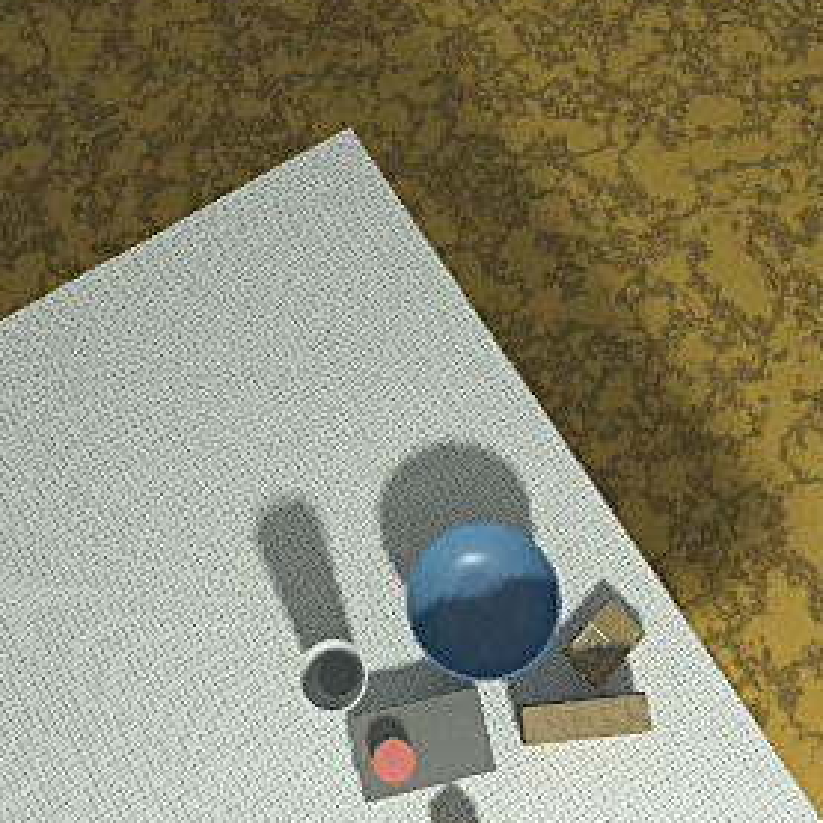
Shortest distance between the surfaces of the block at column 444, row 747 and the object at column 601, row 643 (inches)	3.6
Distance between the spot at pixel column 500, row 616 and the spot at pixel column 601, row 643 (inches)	4.2
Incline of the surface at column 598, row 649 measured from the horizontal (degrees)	0
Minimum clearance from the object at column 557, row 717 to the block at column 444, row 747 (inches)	1.2
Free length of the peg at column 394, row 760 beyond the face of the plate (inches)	0.6
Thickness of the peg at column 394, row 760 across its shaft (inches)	1.6
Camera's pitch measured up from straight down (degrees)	13
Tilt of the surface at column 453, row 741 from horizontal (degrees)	0
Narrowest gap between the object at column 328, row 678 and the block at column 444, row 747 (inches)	0.6
